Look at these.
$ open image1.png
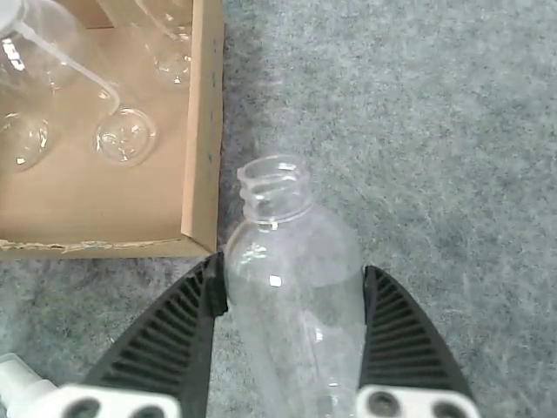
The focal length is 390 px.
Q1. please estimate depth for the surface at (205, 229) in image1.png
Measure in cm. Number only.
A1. 20.1

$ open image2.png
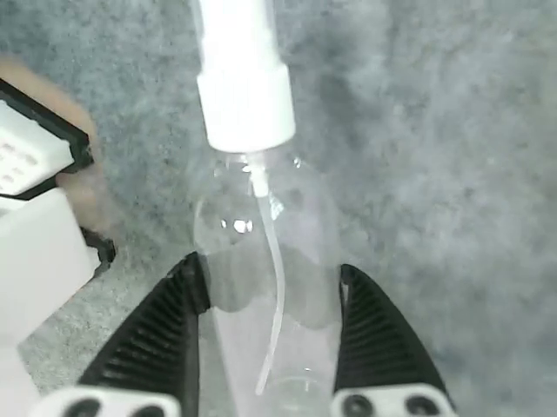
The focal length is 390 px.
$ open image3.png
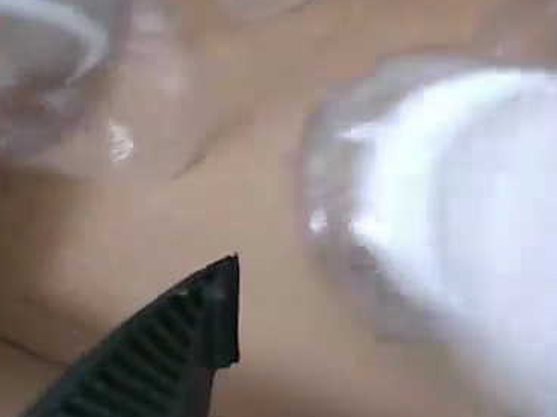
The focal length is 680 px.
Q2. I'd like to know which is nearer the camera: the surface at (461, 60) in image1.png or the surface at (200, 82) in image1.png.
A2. surface at (200, 82) in image1.png

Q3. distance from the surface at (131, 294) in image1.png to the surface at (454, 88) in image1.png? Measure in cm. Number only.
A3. 23.0

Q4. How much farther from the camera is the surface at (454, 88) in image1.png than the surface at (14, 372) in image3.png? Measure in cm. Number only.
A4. 7.0

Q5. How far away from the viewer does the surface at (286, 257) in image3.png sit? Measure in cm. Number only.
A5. 19.2

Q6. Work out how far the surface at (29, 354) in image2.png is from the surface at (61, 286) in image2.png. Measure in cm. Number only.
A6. 12.3

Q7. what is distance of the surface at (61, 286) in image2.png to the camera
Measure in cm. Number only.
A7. 16.3

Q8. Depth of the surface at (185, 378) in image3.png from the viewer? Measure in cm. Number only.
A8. 10.8

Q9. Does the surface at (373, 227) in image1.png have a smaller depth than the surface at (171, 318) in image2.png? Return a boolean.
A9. false

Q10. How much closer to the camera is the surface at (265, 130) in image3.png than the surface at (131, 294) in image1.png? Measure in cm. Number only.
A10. 2.9

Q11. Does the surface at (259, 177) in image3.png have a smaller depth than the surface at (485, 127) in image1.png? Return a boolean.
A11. true

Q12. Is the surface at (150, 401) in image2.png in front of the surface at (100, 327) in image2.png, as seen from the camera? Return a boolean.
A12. true

